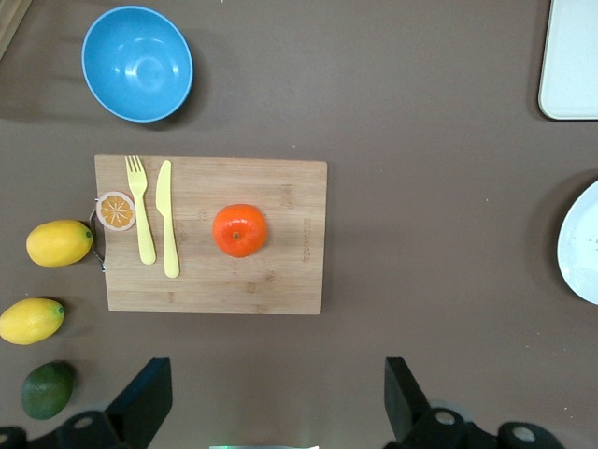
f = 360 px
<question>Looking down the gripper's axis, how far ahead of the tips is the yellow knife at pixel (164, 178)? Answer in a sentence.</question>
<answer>Measured along the approach axis, the fingertips are short of the yellow knife at pixel (164, 178) by 35.9 cm.</answer>
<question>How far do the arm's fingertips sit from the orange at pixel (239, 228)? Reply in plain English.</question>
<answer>Straight-line range from the fingertips to the orange at pixel (239, 228): 32.9 cm.</answer>
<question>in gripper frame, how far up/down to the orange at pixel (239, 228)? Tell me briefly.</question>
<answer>It's 3.4 cm up.</answer>
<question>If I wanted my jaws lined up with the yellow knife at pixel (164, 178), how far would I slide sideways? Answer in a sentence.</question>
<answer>To be in line with the yellow knife at pixel (164, 178), the fingertips should slide 18.5 cm to the left.</answer>
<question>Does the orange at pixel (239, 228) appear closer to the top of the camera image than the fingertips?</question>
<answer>Yes.</answer>
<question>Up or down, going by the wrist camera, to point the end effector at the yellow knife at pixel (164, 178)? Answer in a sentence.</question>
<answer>To aim directly at the yellow knife at pixel (164, 178), the end effector must shift, in its own camera frame, up.</answer>
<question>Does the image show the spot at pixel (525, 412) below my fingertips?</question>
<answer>Yes.</answer>
